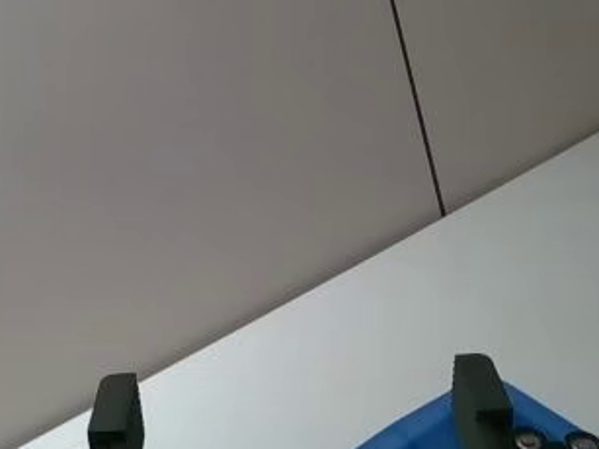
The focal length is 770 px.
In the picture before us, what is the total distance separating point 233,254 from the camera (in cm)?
57.5

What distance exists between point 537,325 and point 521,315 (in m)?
0.015

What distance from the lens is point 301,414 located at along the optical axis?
19.03 inches

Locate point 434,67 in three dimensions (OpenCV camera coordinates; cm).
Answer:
(10.9, -12.8, 62.2)

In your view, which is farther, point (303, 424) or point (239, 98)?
point (239, 98)

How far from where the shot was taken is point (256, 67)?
54.5 centimetres

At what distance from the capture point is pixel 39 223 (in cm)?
49.7

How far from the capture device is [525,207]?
2.091 ft

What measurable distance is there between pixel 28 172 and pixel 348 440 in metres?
0.255

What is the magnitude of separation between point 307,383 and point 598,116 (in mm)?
409

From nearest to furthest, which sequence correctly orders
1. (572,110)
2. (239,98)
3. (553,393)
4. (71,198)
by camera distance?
1. (553,393)
2. (71,198)
3. (239,98)
4. (572,110)

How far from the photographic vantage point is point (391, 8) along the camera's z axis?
58.9cm

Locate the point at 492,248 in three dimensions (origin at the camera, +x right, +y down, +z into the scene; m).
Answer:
(0.144, 0.017, 0.593)

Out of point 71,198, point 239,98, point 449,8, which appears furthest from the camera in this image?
point 449,8

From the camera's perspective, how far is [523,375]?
1.539 ft

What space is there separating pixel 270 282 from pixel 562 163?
0.287m

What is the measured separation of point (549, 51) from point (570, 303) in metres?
0.264

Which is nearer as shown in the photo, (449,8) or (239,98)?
(239,98)

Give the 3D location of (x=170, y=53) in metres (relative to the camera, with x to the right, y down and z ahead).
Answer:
(-0.088, -0.116, 0.511)

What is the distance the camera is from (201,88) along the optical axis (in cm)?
52.9

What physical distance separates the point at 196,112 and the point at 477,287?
0.761 ft

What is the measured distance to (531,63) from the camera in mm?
673

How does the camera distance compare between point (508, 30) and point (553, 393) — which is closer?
point (553, 393)
